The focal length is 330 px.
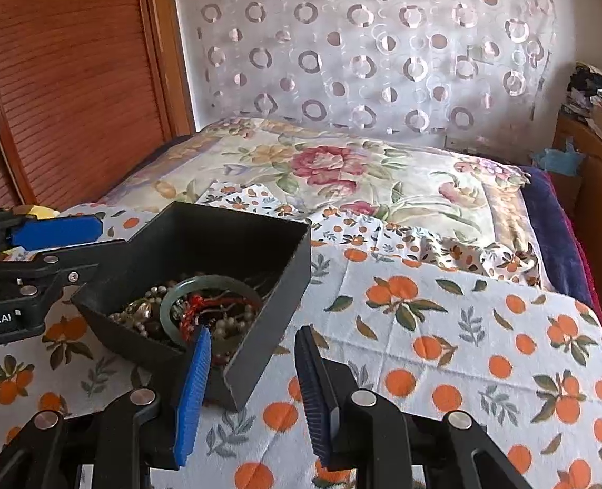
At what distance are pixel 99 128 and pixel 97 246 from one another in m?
1.035

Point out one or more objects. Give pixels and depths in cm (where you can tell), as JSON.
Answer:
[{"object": "green bangle", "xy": [168, 307]}, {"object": "black open box", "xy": [286, 301], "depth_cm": 20.9}, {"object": "cloth", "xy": [438, 365], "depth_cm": 20.1}]

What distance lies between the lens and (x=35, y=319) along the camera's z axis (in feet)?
0.279

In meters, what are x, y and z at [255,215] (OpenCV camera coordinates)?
(-0.034, -0.022, 0.243)

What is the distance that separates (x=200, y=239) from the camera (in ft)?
0.877

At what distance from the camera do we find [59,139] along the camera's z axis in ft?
2.449

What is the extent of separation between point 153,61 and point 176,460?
1379mm

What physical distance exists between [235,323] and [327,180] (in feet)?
2.755

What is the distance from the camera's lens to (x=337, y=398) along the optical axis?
3.16 inches

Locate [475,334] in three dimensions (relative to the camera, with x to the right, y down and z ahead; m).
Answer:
(0.137, 0.067, 0.219)

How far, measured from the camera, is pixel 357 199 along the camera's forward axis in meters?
0.906

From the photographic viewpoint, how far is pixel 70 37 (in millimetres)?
665

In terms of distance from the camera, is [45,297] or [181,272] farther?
[181,272]

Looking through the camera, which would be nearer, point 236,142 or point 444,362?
point 444,362

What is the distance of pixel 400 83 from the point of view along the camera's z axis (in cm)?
171.1

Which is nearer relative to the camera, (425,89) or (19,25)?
(19,25)

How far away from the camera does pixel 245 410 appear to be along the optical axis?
0.179 meters

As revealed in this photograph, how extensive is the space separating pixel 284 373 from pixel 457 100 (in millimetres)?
1976
